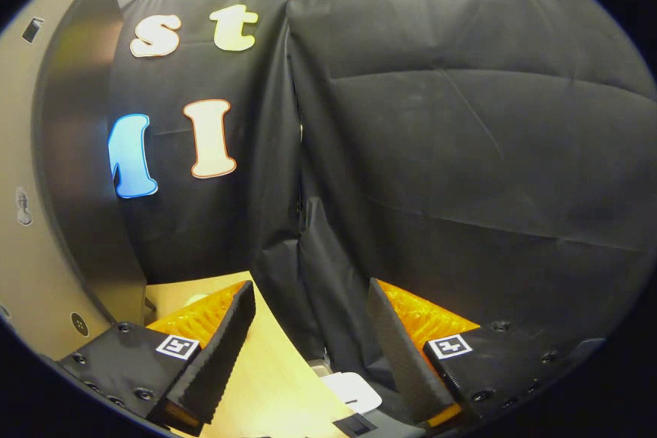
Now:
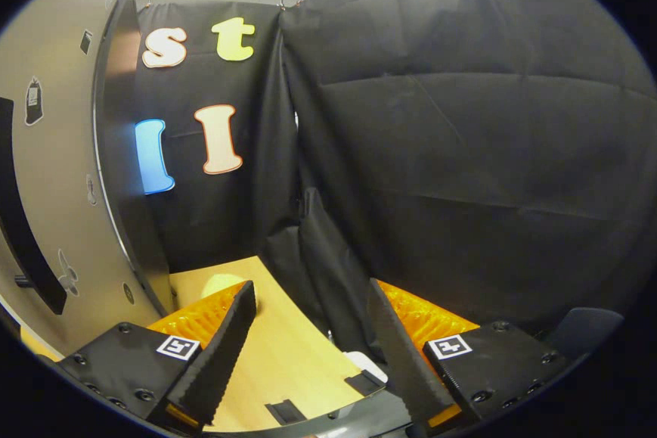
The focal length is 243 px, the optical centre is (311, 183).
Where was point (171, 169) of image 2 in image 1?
[154, 171]
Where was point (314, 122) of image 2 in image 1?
[321, 121]
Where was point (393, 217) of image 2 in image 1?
[409, 240]
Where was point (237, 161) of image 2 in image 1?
[230, 164]
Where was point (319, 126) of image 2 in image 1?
[326, 126]
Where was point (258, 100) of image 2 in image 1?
[257, 95]
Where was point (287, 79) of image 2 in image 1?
[292, 73]
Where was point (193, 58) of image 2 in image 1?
[187, 47]
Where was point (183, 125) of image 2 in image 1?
[170, 122]
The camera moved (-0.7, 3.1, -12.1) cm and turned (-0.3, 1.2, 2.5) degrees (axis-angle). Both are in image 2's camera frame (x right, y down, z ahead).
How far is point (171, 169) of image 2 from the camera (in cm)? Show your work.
In image 1: (154, 171)
Lens distortion: too large to triangulate
Estimated depth ≈ 75.4 cm
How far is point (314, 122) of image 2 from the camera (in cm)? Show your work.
In image 1: (321, 121)
Lens distortion: too large to triangulate
Estimated depth ≈ 80.9 cm
